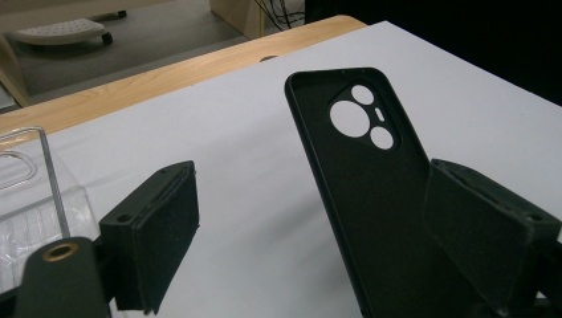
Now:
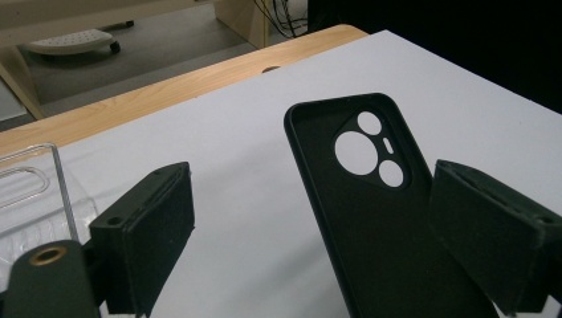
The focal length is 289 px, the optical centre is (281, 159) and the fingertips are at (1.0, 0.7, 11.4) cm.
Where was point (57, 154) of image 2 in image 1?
[45, 137]
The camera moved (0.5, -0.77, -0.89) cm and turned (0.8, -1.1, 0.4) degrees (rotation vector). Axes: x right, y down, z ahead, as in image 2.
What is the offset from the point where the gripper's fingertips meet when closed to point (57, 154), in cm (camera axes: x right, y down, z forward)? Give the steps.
Same point in image 1: (45, 137)
Lens distortion: small
Without the rotation = (45, 137) rotated by (-0.8, 1.1, -0.4) degrees = (54, 143)
Shift in y = 143 - 154 = -11 px
Pixels from centre = 143 - 159 = -16 px
Depth = (focal length × move down - pixels from centre × move ahead) / shift = (289 × (-0.77) - (-16) × (-0.89)) / (-11) = (-222.53 - 14.24) / (-11) = -236.77 / (-11) = 21.5 cm
Right of the camera ≈ -16.9 cm
Down from the camera ≈ -0.4 cm
Offset = (right, down, depth) - fingertips = (-16.9, -0.4, 21.5) - (1.0, 0.7, 11.4) = (-17.9, -1.1, 10.1) cm
Between the fingers? no
